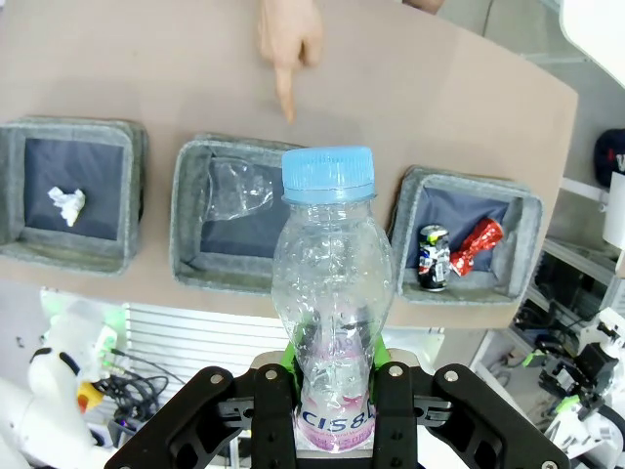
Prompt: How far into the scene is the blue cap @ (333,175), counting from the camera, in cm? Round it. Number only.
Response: 10

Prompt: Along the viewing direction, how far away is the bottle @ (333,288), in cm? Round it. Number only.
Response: 10

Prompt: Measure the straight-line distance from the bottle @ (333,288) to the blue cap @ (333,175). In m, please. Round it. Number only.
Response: 0.03

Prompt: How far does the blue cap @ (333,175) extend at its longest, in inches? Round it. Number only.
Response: 1

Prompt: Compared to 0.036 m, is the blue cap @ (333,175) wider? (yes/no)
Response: no

